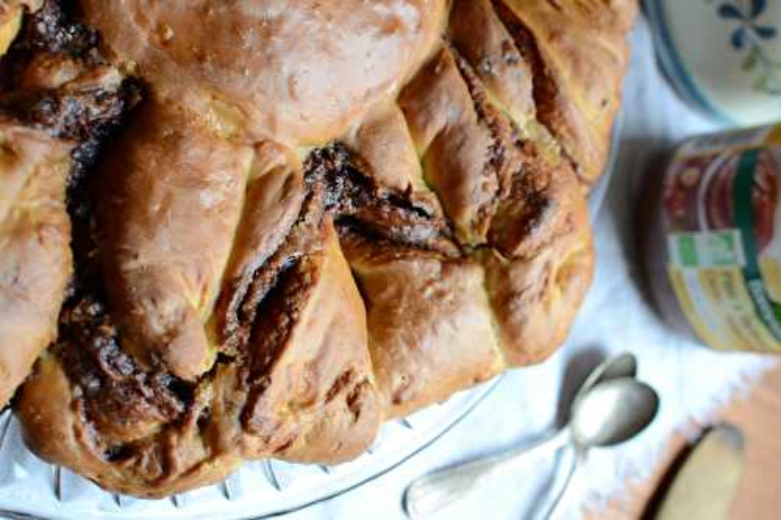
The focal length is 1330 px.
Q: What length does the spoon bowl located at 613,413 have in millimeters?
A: 47 mm.
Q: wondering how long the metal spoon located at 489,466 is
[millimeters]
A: 130 mm.
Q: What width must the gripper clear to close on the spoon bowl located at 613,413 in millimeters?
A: 31 mm.
